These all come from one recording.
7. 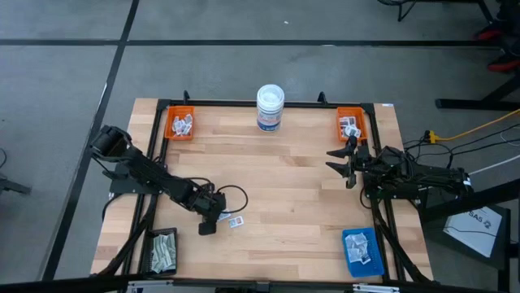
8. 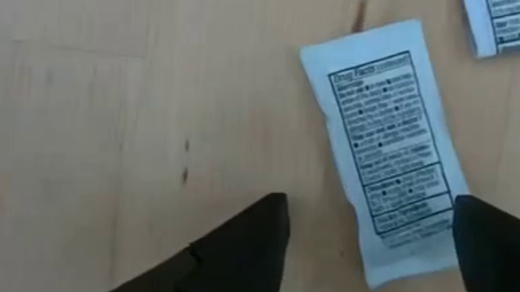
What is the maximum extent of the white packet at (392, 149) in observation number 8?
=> It measures roughly 2.5 inches.
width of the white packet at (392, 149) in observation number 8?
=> 1.2 inches wide.
